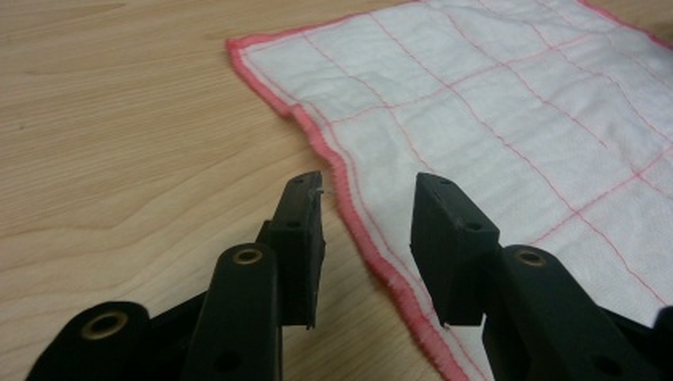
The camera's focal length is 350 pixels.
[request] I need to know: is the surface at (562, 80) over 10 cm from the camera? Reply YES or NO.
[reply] YES
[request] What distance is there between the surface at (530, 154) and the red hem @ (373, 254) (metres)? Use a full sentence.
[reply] Measured in 3D, the distance from the surface at (530, 154) to the red hem @ (373, 254) is 0.101 m.
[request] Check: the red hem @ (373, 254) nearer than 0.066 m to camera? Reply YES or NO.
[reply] NO
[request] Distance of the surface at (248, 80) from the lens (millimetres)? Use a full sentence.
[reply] From the lens, the surface at (248, 80) is about 187 mm away.
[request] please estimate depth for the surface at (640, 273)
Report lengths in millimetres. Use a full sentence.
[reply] The range from the camera to the surface at (640, 273) is 141 mm.
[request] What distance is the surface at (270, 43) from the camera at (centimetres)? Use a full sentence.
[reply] The camera is separated from the surface at (270, 43) by 20.8 cm.
